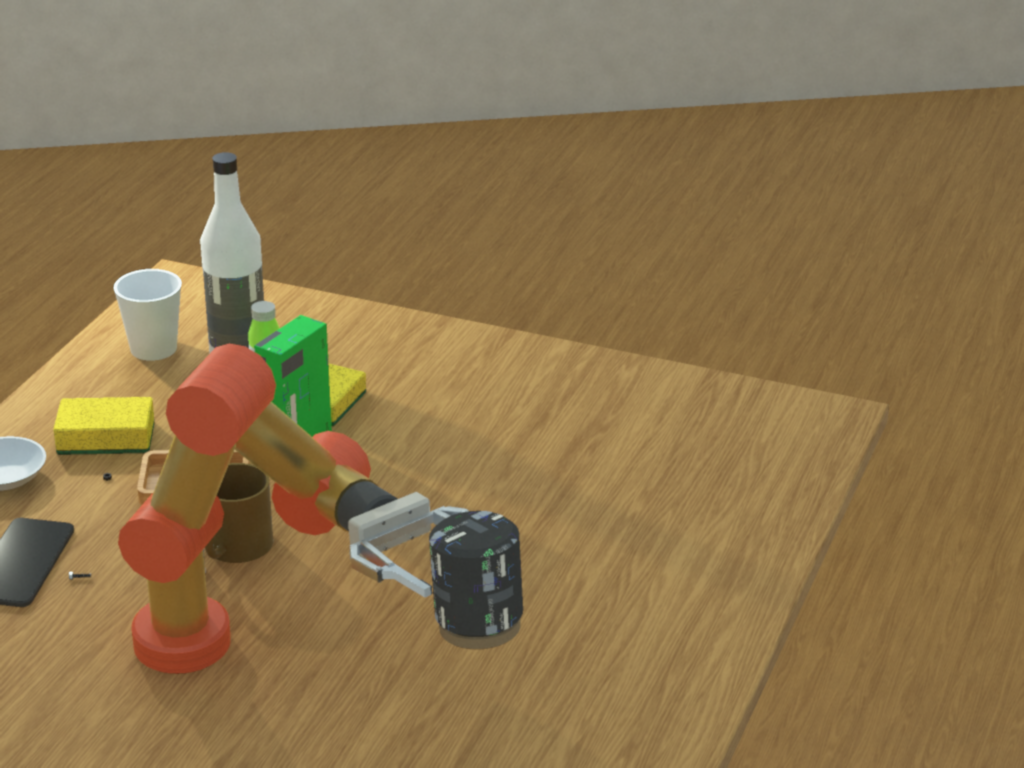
Where along the depth axis is the phone @ (29,557), counting from the camera?
Options: 34.5 feet | 8.3 feet | 17.0 feet
8.3 feet
Find the depth of the mug @ (243,516).
Options: 11.6 feet | 4.1 feet | 8.2 feet | 5.8 feet
8.2 feet
From the bottle @ (230,260), how far is the spot at (183,598)?
Options: 0.6 feet | 2.0 feet | 1.1 feet | 3.5 feet
2.0 feet
